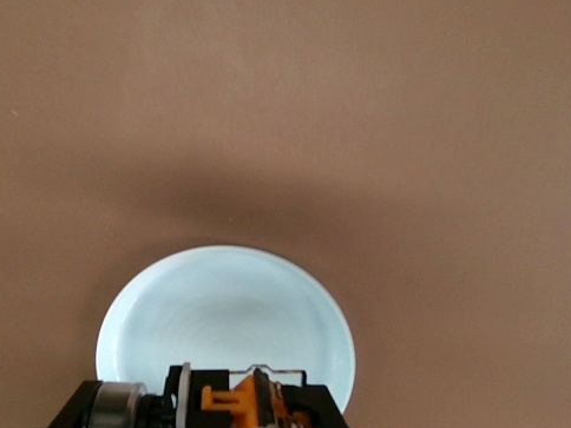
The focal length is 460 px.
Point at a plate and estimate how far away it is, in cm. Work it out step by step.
Position in the image: (234, 308)
Opposite edges: (107, 313), (349, 333)
Span in the image = sqrt((349 - 107)**2 + (333 - 313)**2) = 243 px
Actual span ~ 17.0 cm
Distance = focal length * actual span / span in the image = 460 * 17.0 / 243 = 32.2 cm
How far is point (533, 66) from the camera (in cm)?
28.9
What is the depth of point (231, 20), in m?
0.29
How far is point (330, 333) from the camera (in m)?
0.33
